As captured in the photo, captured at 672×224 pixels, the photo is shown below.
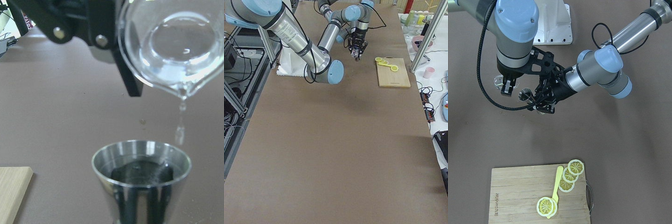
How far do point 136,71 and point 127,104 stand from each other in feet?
1.20

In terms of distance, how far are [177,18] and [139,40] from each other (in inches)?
0.75

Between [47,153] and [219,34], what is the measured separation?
363 mm

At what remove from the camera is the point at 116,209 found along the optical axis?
103 millimetres

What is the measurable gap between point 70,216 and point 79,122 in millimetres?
193

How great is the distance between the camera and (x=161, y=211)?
0.326 feet

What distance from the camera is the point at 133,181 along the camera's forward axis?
0.12 metres

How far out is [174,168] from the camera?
11.3 cm

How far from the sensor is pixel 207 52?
9.9 cm

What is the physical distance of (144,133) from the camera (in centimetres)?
40.3

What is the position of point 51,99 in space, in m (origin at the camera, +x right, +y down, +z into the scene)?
(-0.145, -0.031, 0.530)

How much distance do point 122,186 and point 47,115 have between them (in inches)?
16.60

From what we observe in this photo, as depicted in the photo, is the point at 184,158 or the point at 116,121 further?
the point at 116,121

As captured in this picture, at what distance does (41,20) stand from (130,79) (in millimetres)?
53

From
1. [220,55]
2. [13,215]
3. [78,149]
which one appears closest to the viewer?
[220,55]

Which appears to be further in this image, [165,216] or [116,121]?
[116,121]

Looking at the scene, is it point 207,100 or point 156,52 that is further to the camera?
point 207,100

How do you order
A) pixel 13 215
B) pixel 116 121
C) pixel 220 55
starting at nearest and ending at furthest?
1. pixel 220 55
2. pixel 13 215
3. pixel 116 121

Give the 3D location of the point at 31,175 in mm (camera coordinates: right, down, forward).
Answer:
(-131, 103, 358)

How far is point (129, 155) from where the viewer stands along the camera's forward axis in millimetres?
125

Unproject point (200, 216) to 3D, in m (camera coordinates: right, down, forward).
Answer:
(0.116, 0.136, 0.277)

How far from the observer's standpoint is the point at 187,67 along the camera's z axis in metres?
0.11

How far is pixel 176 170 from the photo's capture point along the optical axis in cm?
11.1
